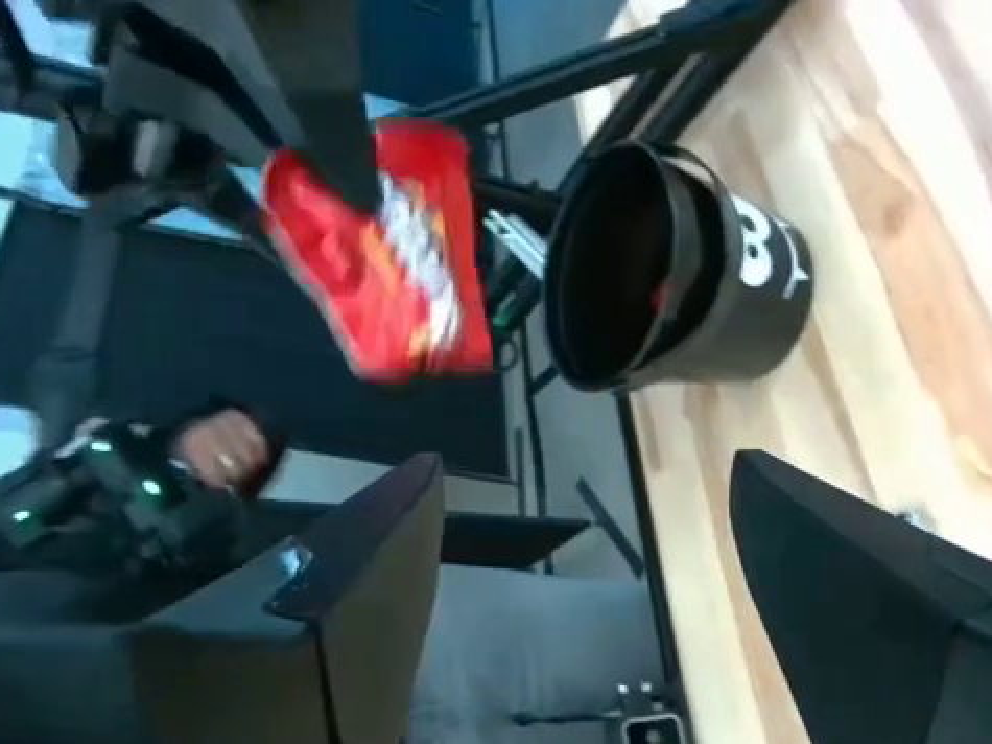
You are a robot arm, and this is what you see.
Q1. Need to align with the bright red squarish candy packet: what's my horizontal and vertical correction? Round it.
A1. Left 5 cm / up 2 cm

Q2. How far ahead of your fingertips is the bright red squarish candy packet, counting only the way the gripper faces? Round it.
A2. About 9 cm

